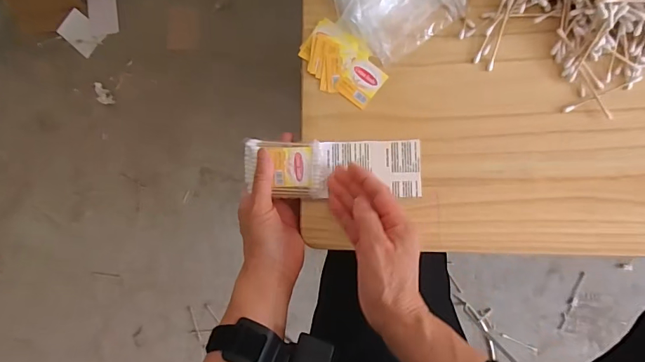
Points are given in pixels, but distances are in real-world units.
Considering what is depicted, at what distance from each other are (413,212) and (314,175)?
105 mm

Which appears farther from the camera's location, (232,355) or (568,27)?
(568,27)

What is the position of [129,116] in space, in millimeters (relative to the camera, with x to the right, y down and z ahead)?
(-459, -152, 923)

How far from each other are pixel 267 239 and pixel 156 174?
0.658 meters

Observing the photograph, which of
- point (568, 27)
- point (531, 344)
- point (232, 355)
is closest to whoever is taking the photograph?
point (232, 355)

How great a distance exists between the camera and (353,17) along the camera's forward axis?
41.2 centimetres

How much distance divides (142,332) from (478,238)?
2.668 ft

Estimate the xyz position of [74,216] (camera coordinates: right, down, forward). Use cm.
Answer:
(-60.6, 8.7, 94.1)

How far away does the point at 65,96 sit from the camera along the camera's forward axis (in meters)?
0.907

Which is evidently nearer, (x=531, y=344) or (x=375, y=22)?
(x=375, y=22)

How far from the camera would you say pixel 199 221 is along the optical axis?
0.917m

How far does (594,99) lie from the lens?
1.347ft

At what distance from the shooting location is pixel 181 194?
0.929 meters

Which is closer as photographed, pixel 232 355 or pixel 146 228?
pixel 232 355

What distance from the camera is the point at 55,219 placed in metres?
0.941

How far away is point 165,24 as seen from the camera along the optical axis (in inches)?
36.55

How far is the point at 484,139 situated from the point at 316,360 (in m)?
0.262

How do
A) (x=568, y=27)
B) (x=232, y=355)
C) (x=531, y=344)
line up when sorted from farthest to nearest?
(x=531, y=344), (x=568, y=27), (x=232, y=355)

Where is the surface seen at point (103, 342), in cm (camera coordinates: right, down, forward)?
(-51.1, 37.5, 91.5)

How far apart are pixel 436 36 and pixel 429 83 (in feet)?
0.163

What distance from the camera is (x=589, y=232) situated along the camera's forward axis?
0.407 m

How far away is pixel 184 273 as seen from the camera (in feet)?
3.025

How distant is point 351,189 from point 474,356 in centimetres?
17.0
